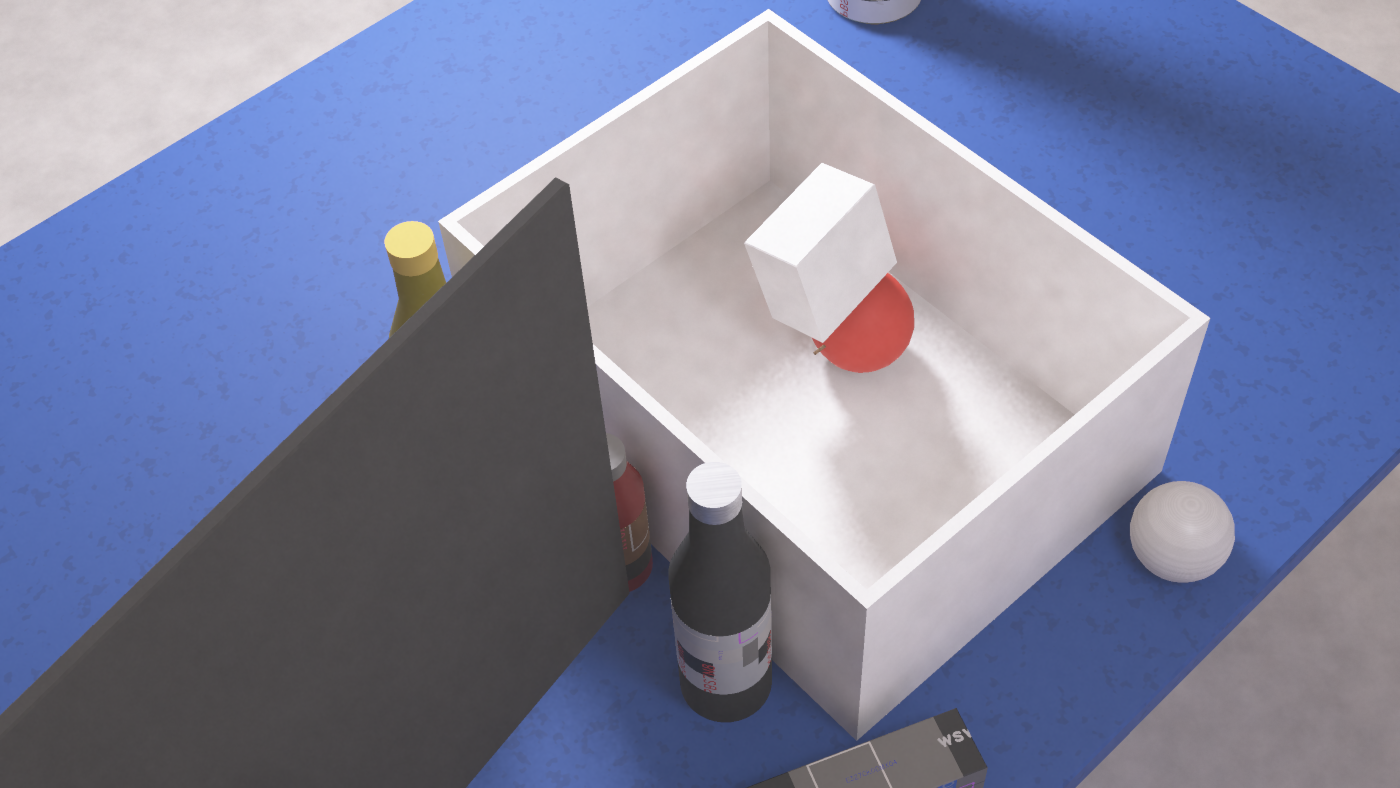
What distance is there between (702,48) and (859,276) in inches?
15.08

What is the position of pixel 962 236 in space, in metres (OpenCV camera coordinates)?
(0.185, -0.111, 1.199)

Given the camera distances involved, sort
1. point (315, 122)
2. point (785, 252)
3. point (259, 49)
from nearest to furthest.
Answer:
1. point (785, 252)
2. point (315, 122)
3. point (259, 49)

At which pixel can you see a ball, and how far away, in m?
(1182, 531), 1.090 m

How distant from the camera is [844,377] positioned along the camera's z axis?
124.7 centimetres

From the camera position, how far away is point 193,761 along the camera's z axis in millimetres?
729

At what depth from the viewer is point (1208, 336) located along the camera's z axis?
125.9 cm

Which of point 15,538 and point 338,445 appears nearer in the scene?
point 338,445

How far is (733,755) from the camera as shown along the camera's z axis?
1076 millimetres

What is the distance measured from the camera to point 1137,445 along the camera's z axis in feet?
3.648

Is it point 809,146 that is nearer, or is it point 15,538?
point 15,538

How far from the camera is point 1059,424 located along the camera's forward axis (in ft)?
3.983

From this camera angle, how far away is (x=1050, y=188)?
1354mm

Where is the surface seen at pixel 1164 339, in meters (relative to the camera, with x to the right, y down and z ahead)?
(0.297, -0.035, 1.087)

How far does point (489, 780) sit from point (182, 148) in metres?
0.641

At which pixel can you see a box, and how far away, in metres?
[822, 251], 1.127 metres

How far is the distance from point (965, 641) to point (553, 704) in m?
0.271

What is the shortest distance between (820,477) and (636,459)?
161mm

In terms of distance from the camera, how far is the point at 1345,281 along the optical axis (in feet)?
4.216
